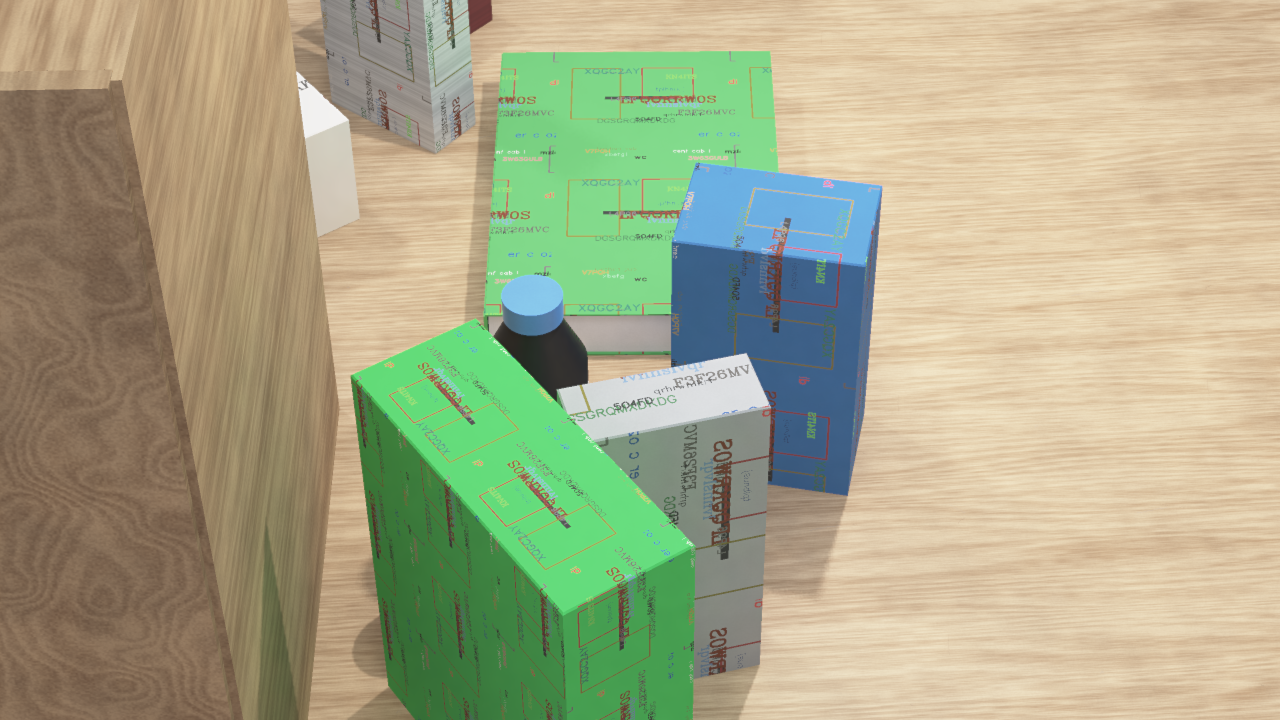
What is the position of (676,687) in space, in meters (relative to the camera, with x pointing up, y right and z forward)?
(-0.137, 0.015, 1.001)

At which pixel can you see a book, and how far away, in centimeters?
(614, 176), 140.5 centimeters

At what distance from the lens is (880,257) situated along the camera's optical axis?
4.583 ft

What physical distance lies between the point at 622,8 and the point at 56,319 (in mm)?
834

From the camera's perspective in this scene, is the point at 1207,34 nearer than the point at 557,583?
No

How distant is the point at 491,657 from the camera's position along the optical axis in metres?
1.015

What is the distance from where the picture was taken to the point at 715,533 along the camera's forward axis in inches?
43.26

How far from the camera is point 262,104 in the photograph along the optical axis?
1.038 meters

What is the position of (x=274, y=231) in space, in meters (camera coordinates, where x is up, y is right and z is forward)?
(0.057, -0.163, 1.068)

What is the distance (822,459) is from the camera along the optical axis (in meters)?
1.241

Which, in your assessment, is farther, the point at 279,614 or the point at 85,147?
the point at 279,614

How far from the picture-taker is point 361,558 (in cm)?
122.7

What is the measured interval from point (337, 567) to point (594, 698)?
0.948 ft

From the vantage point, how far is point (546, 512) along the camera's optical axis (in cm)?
96.2

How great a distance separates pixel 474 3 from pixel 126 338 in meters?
0.781

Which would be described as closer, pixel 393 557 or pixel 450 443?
pixel 450 443

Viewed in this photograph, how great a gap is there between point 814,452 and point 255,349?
1.142 ft

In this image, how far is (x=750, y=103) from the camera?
1.456 m
